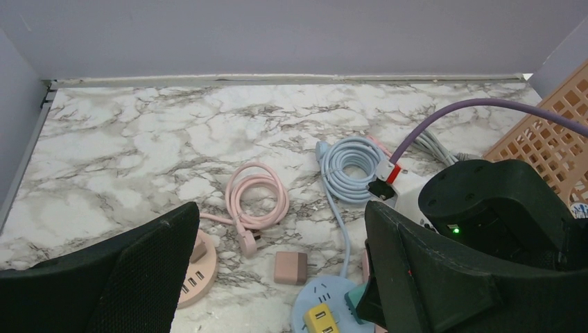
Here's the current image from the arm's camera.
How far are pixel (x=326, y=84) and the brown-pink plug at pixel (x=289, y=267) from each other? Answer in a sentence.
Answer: The vector from pixel (x=326, y=84) to the brown-pink plug at pixel (x=289, y=267) has a length of 428 millimeters.
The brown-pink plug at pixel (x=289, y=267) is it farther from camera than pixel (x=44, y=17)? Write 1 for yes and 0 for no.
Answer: 0
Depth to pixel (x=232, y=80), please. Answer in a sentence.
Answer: Looking through the camera, pixel (x=232, y=80) is about 658 millimeters away.
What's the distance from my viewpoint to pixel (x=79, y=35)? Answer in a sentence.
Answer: The distance from the camera to pixel (x=79, y=35) is 550 millimeters.
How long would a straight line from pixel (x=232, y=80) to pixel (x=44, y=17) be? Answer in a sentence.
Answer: Taking depth into account, pixel (x=232, y=80) and pixel (x=44, y=17) are 336 millimeters apart.
